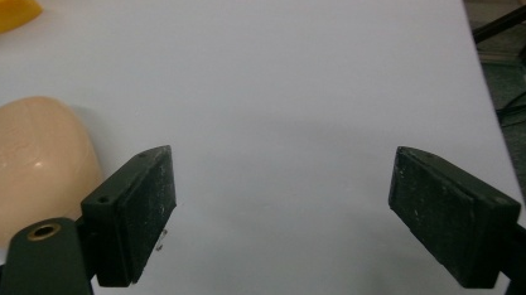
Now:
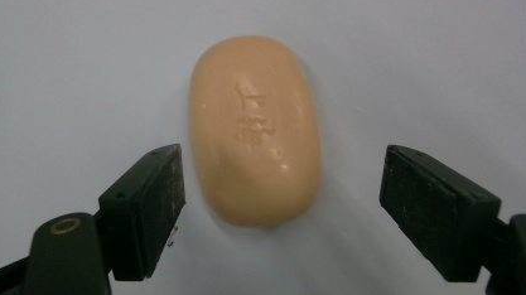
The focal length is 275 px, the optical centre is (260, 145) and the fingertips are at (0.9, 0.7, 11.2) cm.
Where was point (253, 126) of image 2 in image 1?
[8, 150]
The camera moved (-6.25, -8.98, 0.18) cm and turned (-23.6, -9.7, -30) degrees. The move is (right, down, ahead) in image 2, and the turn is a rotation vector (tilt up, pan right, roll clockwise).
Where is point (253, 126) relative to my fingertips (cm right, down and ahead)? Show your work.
Same point in image 1: (8, 150)
Lens distortion: small
With the camera's turn undone = (8, 150) rotated by (23.6, 9.7, 30) degrees = (108, -83)
Disparity in y = -83 - 126 = -209 px
Pixels from centre = -83 - 145 = -228 px
Depth = (focal length * move down - pixels from centre * move ahead) / disparity = (275 * (-8.98) - (-228) * 0.18) / (-209) = (-2469.5 - (-41.04)) / (-209) = -2428.46 / (-209) = 11.6 cm
Right of the camera = (x - centre x) * depth / focal length = (253 - 260) * 11.6 / 275 = -0.3 cm
Down from the camera = (y - centre y) * depth / focal length = (126 - 145) * 11.6 / 275 = -0.8 cm
Offset = (right, down, depth) - fingertips = (-0.3, -0.8, 11.6) - (0.9, 0.7, 11.2) = (-1.2, -1.5, 0.4) cm
Between the fingers? maybe
